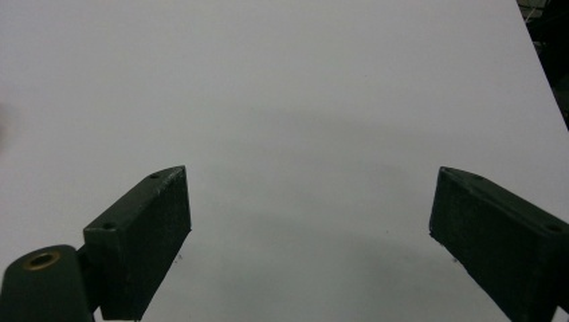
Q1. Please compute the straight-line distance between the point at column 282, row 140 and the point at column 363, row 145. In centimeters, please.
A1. Around 4.1 cm.

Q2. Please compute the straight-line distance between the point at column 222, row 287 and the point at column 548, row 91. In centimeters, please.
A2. Around 20.9 cm.

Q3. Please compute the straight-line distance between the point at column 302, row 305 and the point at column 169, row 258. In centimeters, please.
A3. Around 5.5 cm.

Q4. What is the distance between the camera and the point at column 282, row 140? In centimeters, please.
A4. It's 15.2 cm away.

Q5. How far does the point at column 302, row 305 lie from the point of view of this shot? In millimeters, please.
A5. The camera is 108 mm from the point at column 302, row 305.

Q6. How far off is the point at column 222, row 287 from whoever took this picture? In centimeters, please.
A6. I'd say 11.2 cm.

